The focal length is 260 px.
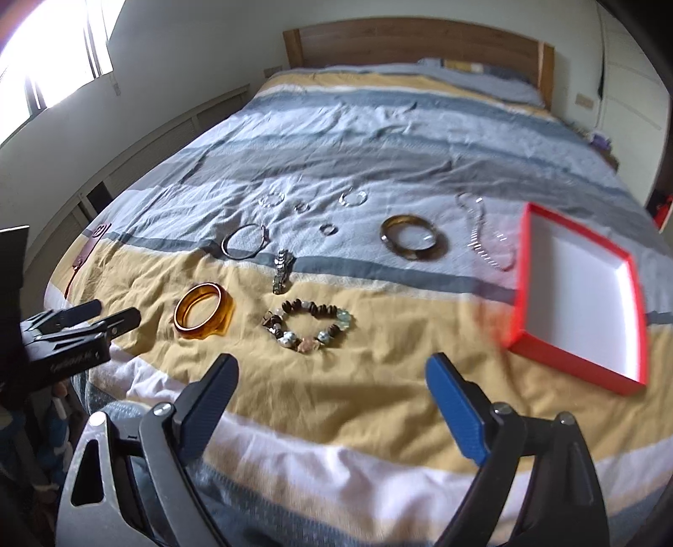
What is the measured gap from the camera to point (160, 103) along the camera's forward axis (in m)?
0.999

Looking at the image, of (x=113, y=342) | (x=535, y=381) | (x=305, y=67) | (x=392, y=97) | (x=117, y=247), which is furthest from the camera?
(x=305, y=67)

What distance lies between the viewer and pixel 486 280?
246 mm

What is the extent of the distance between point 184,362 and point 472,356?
27.3 cm

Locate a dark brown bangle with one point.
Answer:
(413, 243)

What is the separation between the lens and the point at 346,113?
69.5 centimetres

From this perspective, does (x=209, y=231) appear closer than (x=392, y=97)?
Yes

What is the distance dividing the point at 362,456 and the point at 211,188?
52.0cm

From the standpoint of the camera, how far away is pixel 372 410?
0.605ft

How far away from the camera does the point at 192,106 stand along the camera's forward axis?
124.1 cm

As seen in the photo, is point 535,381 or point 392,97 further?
point 392,97

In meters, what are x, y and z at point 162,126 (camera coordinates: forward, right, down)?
(1.096, -1.029, -0.946)

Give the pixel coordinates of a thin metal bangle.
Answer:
(245,246)

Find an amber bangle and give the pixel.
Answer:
(202, 311)

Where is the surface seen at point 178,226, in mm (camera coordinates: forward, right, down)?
(391, -271, -100)

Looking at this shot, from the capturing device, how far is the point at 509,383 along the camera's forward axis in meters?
0.174

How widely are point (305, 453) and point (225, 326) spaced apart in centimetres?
15.1

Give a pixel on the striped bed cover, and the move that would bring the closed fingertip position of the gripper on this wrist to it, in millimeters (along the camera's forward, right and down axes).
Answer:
[379,138], offset (391, 106, -369)

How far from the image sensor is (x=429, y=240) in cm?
29.6

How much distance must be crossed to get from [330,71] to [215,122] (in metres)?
0.932

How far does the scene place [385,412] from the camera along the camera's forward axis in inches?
7.15
